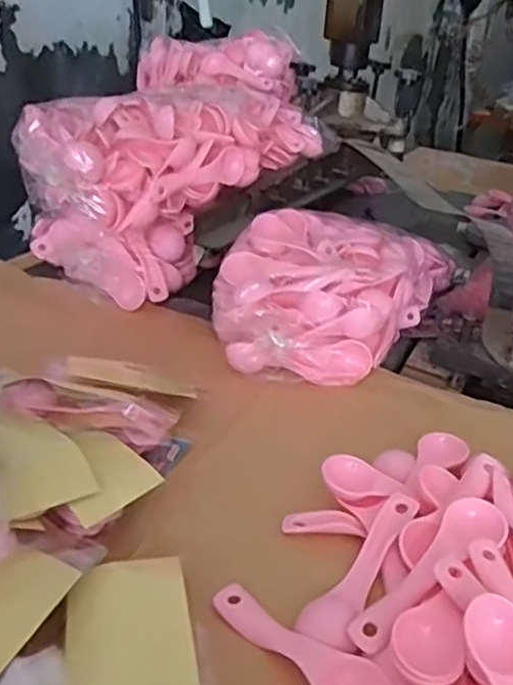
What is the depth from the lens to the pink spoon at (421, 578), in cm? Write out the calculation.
Edge pixels: (348, 636), (496, 507)
Actual span across the view: about 10.7 cm
Apparent span = sqrt((496 - 348)^2 + (636 - 507)^2) = 196 px
Focal length: about 670 px
Depth = focal length * actual span / apparent span = 670 * 10.7 / 196 = 36.6 cm
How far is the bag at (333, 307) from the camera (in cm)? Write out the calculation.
Edge pixels: (212, 284), (449, 284)
Actual span across the view: about 22.9 cm
Apparent span = 449 - 212 = 237 px
Depth = focal length * actual span / apparent span = 670 * 22.9 / 237 = 64.7 cm
